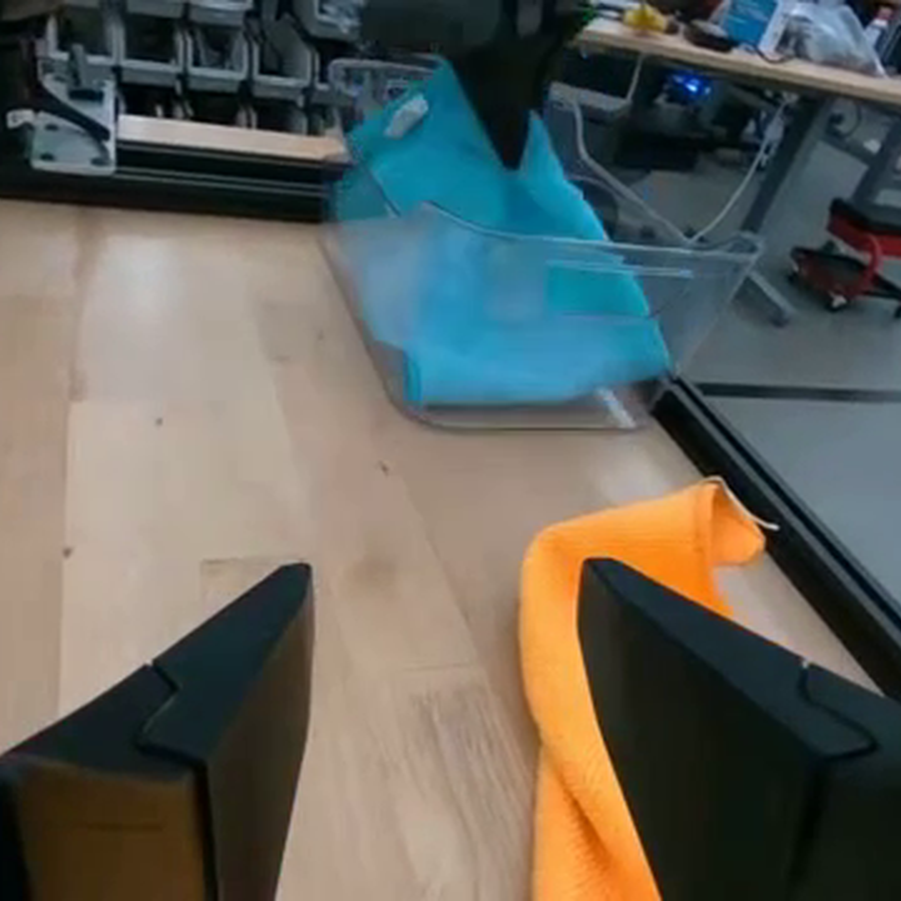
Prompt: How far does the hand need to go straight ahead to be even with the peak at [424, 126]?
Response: 14.1 in

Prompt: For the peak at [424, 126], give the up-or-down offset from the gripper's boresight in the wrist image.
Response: up 2.7 in

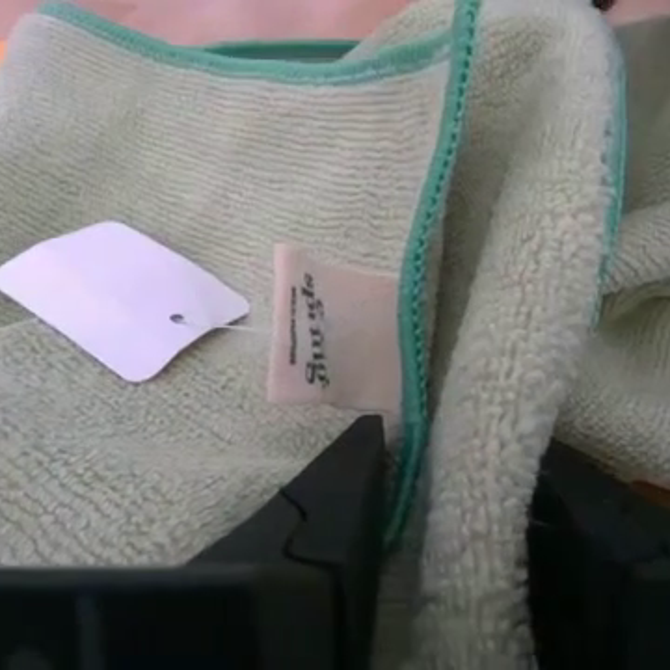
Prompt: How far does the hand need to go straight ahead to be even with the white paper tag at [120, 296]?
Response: 1.3 in

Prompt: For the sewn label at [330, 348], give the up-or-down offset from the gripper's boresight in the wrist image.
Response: up 0.5 in

